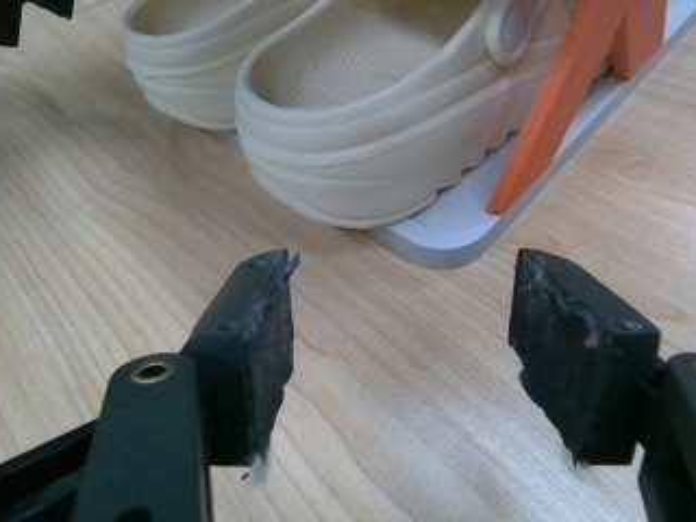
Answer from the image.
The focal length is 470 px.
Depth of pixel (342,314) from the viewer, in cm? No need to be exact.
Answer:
18cm.
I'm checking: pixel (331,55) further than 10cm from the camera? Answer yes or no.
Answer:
Yes.
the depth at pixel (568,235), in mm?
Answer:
188mm.
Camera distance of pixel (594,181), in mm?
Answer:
202mm.
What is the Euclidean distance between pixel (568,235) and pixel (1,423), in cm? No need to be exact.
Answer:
23cm.
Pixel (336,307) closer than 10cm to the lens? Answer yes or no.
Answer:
No.
